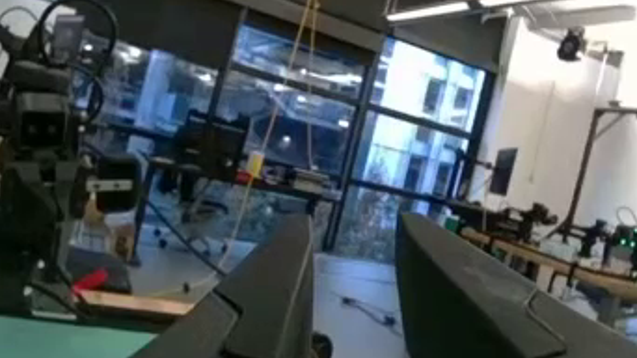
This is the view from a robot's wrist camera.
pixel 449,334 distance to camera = 0.08 meters
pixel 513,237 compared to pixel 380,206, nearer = Pixel 513,237
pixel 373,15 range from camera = 4.91 meters
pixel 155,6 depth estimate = 4.32 meters
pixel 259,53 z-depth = 4.63 meters
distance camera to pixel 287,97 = 4.74 meters
